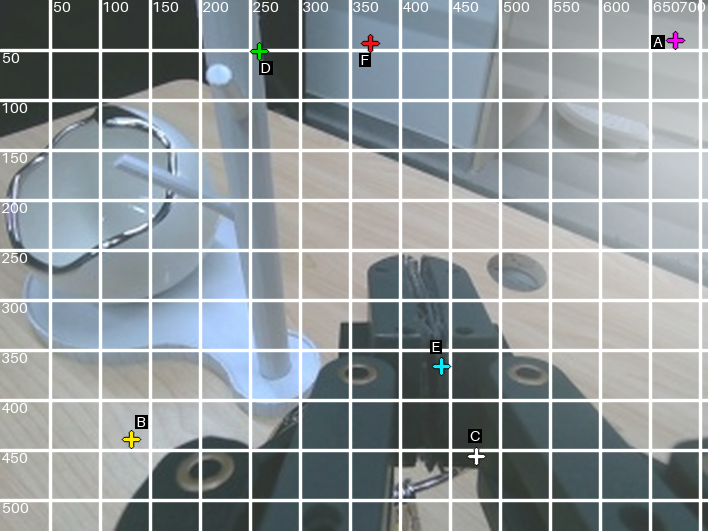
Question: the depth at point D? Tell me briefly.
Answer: 7.0 inches from the camera.

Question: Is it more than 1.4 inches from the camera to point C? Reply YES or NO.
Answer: YES

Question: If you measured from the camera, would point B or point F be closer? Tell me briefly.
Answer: Point B is closer.

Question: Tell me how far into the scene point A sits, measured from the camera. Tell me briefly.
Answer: The depth is 44.6 inches.

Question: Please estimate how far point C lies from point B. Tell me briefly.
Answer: Somewhere around 10.4 inches.

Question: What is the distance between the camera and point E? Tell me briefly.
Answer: Around 3.2 inches.

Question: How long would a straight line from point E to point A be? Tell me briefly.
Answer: Roughly 55.9 inches in a straight line.

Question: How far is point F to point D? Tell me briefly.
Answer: Roughly 63.5 inches.

